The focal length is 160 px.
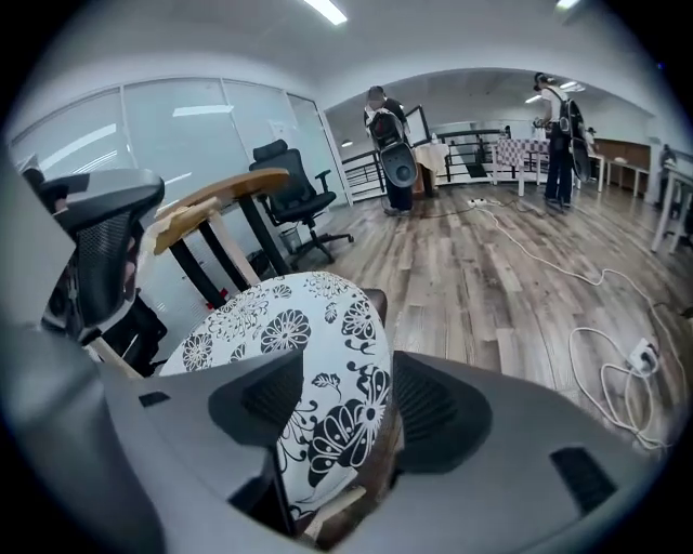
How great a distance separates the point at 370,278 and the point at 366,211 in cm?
179.0

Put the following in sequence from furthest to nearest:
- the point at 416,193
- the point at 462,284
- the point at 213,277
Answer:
the point at 416,193
the point at 213,277
the point at 462,284

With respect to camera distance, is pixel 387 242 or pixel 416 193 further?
pixel 416 193

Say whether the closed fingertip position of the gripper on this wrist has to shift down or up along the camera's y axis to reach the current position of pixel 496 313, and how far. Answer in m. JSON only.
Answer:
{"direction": "down", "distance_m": 0.112}

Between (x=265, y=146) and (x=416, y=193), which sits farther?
(x=416, y=193)

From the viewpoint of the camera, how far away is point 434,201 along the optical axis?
1898mm

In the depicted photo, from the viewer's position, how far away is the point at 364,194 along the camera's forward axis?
349.0 cm

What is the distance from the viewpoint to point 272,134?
62.37 inches

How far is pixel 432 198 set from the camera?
80.91 inches

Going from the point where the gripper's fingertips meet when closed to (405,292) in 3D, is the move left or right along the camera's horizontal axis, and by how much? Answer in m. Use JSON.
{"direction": "right", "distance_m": 0.300}

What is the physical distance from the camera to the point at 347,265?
1245 millimetres

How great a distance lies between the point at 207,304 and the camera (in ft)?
3.07

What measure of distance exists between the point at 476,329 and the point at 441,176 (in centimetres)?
304.1

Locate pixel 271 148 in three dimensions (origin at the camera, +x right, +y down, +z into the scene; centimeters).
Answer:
(-75.6, -121.8, 127.0)

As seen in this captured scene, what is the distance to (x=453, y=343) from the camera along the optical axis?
0.51m

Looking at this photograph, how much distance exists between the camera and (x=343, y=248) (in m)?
1.54

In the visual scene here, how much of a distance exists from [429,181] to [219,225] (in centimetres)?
264.1

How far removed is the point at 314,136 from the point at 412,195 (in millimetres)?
2041

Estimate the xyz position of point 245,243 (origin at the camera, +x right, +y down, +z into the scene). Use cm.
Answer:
(-101.8, -28.9, 143.2)

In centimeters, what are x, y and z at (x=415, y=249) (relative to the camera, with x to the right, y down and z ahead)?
(48.4, -17.4, 112.5)

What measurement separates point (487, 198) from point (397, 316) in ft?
6.66

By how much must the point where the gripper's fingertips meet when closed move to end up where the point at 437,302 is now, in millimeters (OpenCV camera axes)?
(418, 82, 581)

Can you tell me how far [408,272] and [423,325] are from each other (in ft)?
1.28

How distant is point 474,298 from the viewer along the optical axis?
62.5cm

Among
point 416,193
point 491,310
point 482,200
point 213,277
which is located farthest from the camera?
point 416,193

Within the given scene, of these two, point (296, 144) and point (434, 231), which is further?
point (296, 144)

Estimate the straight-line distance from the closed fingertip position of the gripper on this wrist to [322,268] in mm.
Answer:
1237
